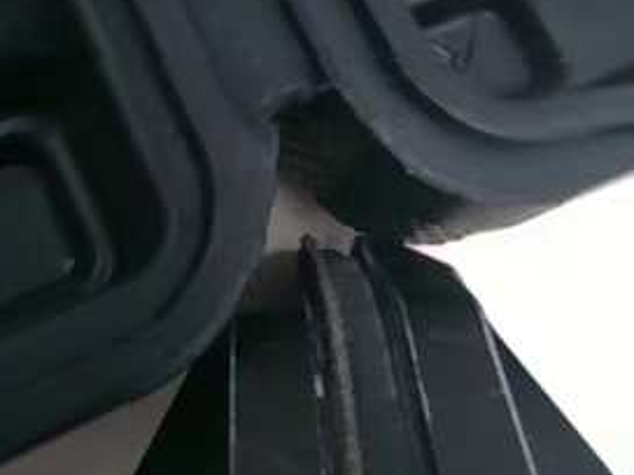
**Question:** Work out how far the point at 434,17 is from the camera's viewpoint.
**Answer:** 9.3 cm

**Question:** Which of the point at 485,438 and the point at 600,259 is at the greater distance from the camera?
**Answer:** The point at 600,259

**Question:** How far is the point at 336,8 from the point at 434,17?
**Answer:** 2.1 cm

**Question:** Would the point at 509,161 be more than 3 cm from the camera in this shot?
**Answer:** Yes

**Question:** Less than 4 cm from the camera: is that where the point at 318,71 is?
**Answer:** No

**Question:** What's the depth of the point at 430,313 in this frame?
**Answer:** 7.8 cm

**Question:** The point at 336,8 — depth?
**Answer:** 7.5 cm

